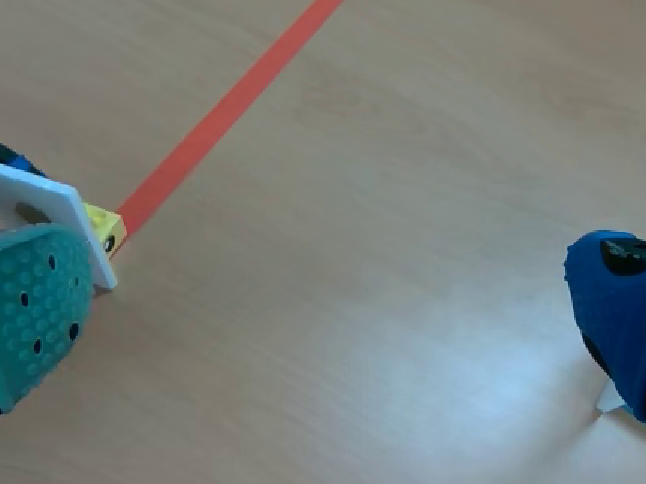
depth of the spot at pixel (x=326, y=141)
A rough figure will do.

430 millimetres.

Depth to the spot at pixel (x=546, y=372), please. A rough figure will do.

346 millimetres.

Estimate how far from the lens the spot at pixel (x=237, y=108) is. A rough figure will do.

440 millimetres.

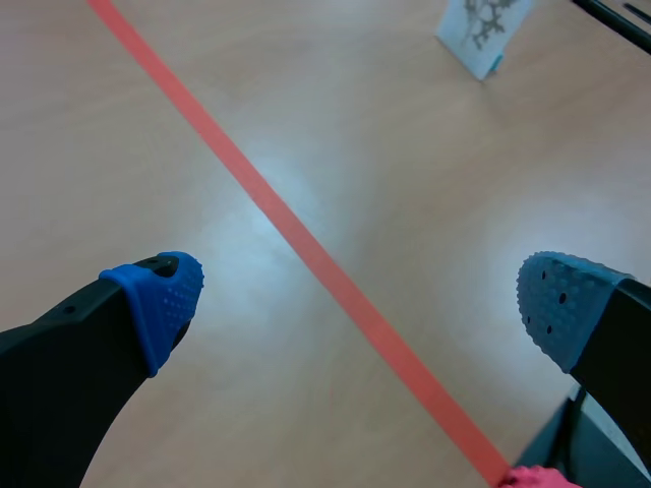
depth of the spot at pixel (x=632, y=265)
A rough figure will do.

349 millimetres.

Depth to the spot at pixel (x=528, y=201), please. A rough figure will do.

361 millimetres.

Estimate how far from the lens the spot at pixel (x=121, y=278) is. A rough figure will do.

85 millimetres.

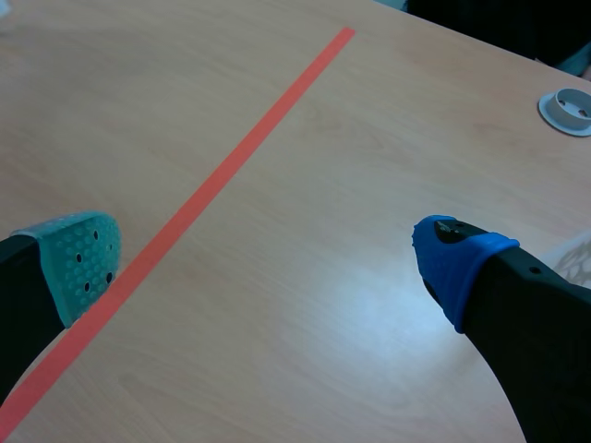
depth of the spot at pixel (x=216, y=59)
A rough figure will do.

486 millimetres.

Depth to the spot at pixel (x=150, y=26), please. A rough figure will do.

511 millimetres.

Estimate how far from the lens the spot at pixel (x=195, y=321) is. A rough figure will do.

310 millimetres.

